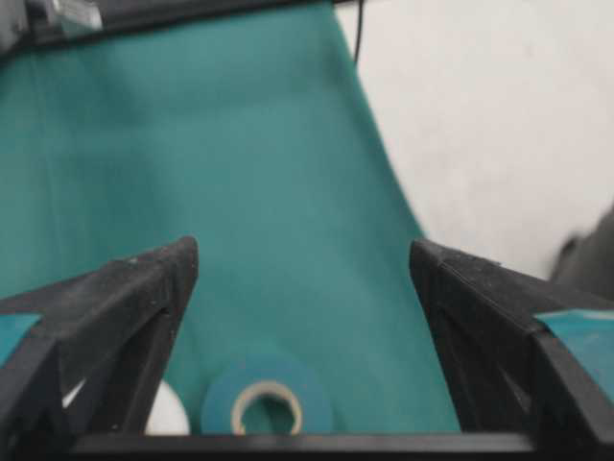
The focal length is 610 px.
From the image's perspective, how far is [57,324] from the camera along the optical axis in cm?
9.5

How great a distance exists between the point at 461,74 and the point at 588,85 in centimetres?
31.9

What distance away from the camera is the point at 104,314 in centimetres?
10.1

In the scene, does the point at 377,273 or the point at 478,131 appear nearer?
the point at 377,273

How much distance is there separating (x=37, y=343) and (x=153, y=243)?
0.311 m

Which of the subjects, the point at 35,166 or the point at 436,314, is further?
the point at 35,166

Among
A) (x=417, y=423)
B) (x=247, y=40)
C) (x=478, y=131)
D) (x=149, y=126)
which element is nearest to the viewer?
(x=417, y=423)

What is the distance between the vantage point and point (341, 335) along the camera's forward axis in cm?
37.2

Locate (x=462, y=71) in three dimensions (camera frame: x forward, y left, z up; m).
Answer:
(1.514, -0.410, 0.385)

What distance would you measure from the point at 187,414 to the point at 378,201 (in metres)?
0.186

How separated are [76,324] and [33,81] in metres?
0.414

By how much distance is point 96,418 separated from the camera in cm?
12.3

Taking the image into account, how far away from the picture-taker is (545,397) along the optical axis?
0.309 ft

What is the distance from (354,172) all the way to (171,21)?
0.197m

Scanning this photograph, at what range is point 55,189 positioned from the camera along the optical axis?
41.1 centimetres

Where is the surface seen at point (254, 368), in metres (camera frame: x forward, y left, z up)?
(0.354, 0.025, -0.082)

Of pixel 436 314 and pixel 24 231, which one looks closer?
pixel 436 314

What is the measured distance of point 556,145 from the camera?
141.9 cm

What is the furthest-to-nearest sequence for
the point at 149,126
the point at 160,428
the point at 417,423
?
the point at 149,126
the point at 417,423
the point at 160,428

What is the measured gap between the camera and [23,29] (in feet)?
1.498

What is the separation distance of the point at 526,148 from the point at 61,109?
1.195m

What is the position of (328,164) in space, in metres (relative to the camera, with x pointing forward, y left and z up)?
(0.431, -0.022, 0.044)

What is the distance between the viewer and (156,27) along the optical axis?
486 millimetres
